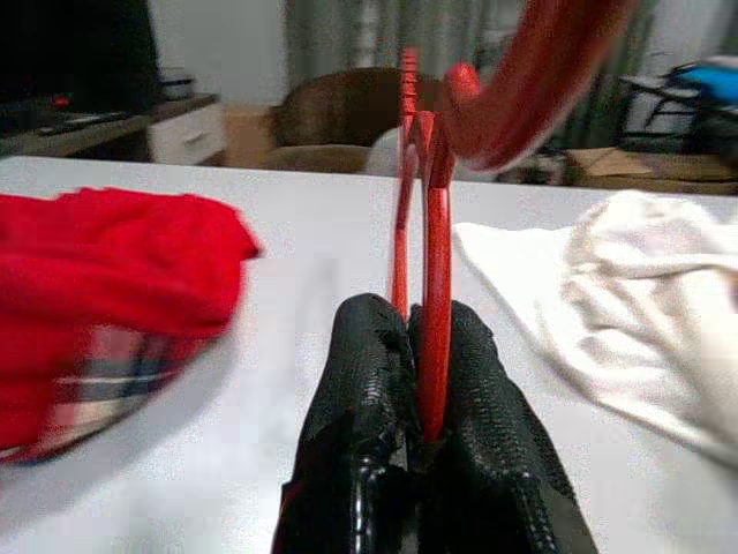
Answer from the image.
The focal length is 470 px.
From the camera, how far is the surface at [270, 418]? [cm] About 26.1cm.
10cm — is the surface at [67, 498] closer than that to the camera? No.
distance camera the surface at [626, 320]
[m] About 0.307m.
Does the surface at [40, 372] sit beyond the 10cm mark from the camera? Yes.
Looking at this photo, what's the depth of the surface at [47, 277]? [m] About 0.208m.
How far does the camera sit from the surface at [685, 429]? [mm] About 251mm.
